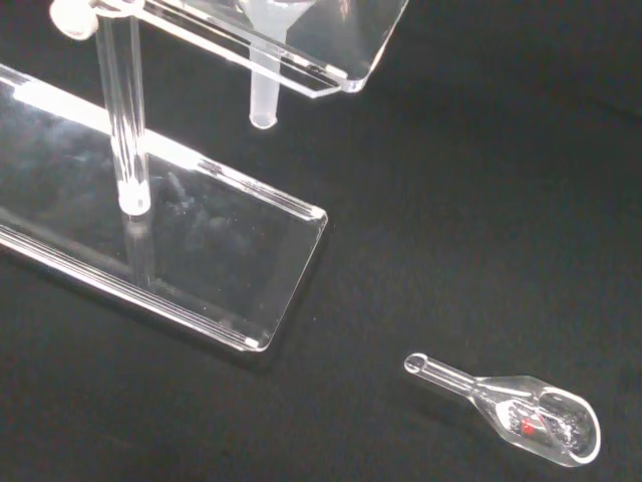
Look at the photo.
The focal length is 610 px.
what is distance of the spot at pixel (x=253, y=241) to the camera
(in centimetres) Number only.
34.6
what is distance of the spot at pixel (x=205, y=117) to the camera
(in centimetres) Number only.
38.2
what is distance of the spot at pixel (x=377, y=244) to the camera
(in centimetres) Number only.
36.4
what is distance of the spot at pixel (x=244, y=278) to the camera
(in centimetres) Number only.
33.4
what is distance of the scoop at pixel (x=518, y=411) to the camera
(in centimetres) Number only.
31.9
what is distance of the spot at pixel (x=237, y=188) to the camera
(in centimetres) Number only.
36.1
